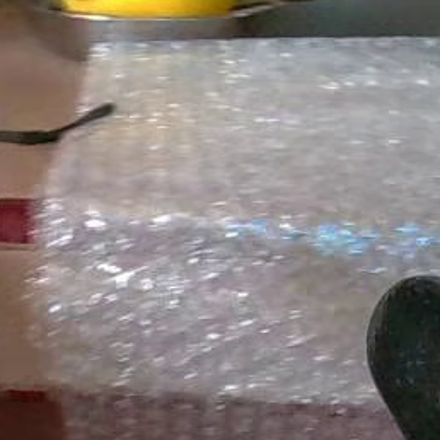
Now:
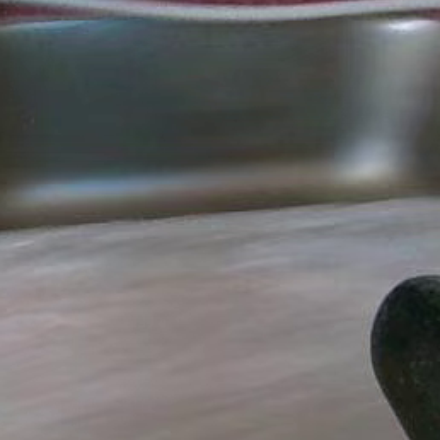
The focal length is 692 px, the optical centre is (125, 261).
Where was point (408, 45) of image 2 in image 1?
out of view
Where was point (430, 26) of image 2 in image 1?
out of view
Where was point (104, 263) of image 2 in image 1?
[417, 53]
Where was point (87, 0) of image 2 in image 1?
out of view
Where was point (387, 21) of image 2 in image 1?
out of view
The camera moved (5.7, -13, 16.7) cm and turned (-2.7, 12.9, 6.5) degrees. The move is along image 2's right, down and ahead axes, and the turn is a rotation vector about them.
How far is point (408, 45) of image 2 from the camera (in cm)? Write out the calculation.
In image 1: out of view, so can't triangulate
Depth ~ 53.1 cm
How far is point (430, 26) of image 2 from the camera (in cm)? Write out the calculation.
In image 1: out of view, so can't triangulate
Depth ~ 52.1 cm
